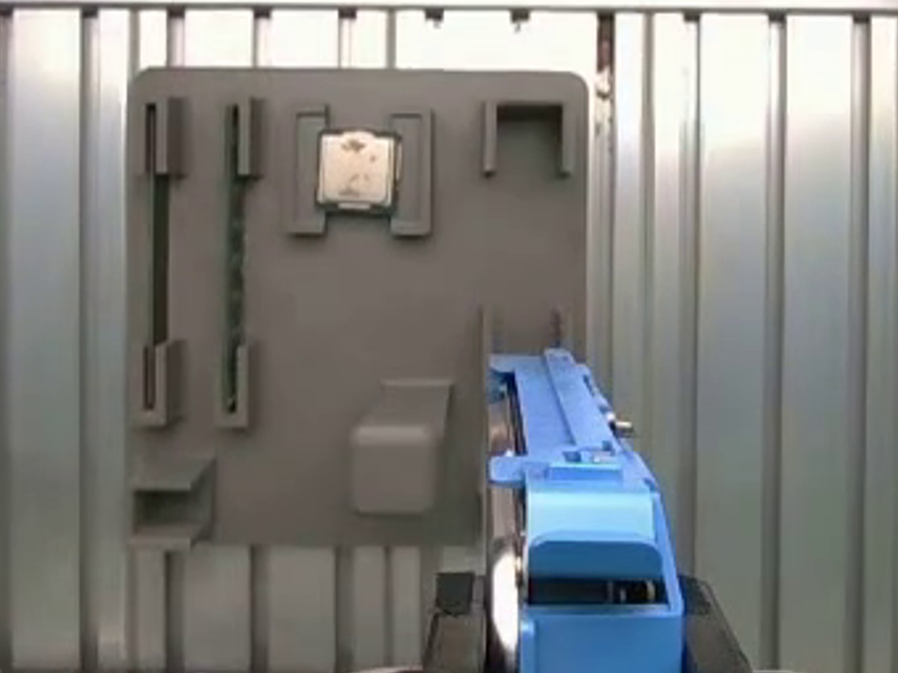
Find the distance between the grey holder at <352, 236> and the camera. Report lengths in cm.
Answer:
47.5
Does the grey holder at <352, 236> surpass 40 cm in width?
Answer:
No
